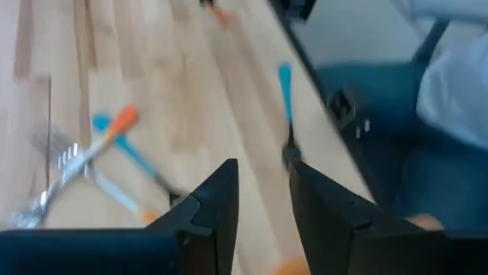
Relative to the hand, does the orange handle seen at (126, 119) fall on the left or right?
A) left
B) right
-> A
Give me the side offset to the teal handle seen at (101, 119), measured from the fingertips.
A) left: 18.2 centimetres
B) right: 18.2 centimetres
-> A
By how much should the gripper move forward to bring its tips level with the orange handle seen at (126, 119)?
A) 22.7 centimetres
B) 38.1 centimetres
-> A
